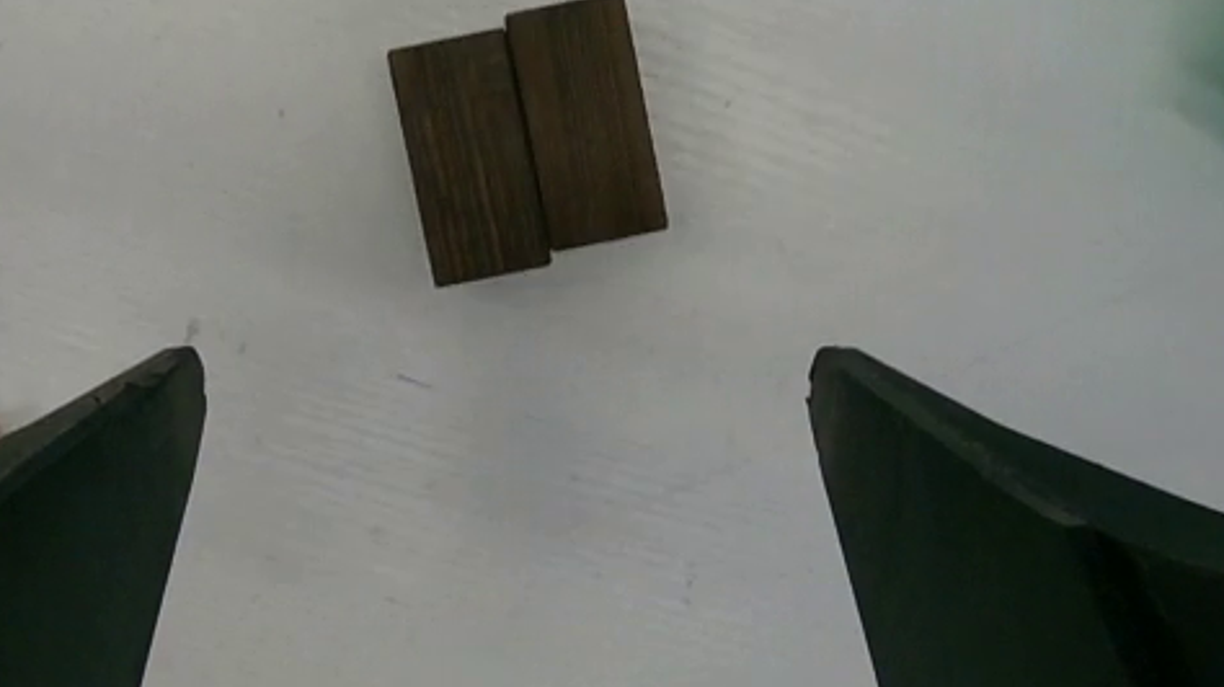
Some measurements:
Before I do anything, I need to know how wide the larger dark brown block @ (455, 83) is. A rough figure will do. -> 29 mm.
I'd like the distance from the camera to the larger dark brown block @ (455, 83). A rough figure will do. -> 245 mm.
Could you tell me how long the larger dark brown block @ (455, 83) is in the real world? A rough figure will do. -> 57 mm.
